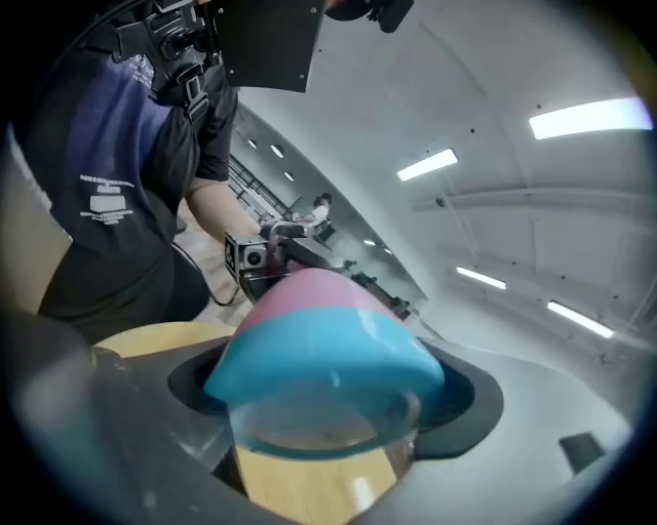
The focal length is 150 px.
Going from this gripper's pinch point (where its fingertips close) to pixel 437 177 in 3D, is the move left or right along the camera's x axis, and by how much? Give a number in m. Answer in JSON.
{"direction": "right", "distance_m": 2.497}

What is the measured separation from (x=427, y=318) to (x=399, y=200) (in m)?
4.30

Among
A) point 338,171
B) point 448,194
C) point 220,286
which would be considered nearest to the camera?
point 220,286

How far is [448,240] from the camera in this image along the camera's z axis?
3.98 m

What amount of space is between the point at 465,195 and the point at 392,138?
206.1 cm

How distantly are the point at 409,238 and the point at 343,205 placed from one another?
9.250ft

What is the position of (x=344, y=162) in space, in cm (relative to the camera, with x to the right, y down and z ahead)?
(45.5, -269.2, 379.2)

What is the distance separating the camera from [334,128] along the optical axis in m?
3.39

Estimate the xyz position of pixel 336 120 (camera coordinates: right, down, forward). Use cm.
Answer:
(22.5, -372.8, 326.2)

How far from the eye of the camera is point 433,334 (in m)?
4.33

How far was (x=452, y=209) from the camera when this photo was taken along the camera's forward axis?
258.6 cm

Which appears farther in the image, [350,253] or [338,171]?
[350,253]

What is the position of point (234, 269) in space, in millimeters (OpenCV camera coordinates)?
(-156, 13, 238)

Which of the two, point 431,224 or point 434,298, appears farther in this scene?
point 434,298

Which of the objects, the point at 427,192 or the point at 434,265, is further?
the point at 434,265

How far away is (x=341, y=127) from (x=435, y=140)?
2.41m

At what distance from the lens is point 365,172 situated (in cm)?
391.4

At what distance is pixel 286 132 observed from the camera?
3325mm

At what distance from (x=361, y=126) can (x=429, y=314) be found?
21.121 ft

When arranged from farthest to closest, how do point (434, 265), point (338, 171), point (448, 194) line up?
point (434, 265), point (338, 171), point (448, 194)

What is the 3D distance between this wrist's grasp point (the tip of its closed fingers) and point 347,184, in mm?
4451

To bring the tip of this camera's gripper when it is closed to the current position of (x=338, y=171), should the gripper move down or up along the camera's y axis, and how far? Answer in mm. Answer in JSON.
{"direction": "up", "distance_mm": 2467}

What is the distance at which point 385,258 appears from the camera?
6.41 m

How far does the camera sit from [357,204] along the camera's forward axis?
4.12 meters

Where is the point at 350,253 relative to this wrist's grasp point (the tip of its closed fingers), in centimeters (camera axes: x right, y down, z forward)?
(94.9, -36.2, 622.2)

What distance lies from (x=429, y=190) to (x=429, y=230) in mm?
1472

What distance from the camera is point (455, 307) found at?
13.948 feet
